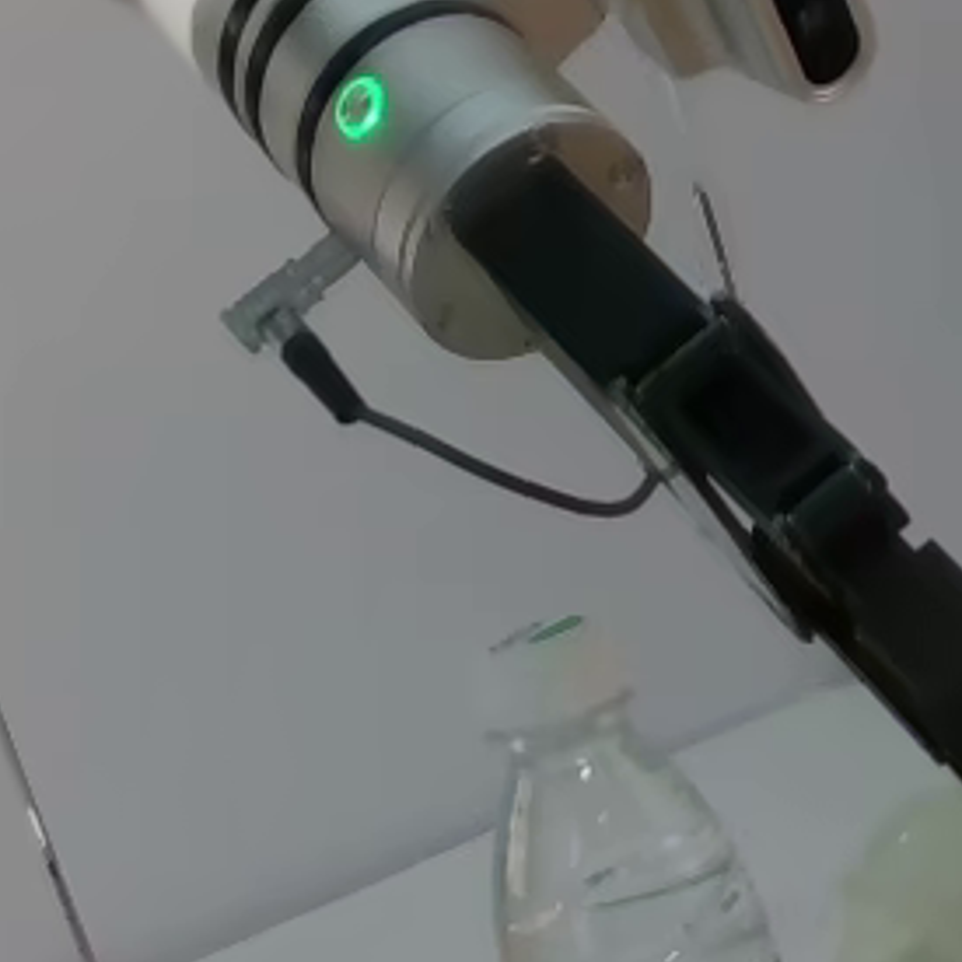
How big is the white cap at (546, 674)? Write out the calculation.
Physical size ≈ 3.0 cm
Edges: (483, 693), (618, 654)
Size in pixels = √((618 − 483)² + (693 − 654)²) = 141 px
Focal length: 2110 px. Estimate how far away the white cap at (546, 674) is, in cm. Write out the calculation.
Depth = focal length × physical size ÷ size in pixels = 2110 × 3.0 ÷ 141 = 44.9 cm
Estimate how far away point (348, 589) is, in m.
1.01
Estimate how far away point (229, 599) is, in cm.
98.6
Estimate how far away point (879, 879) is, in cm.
65.2
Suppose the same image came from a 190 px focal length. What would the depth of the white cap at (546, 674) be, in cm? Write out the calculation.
Depth = focal length × physical size ÷ size in pixels = 190 × 3.0 ÷ 141 = 4.0 cm
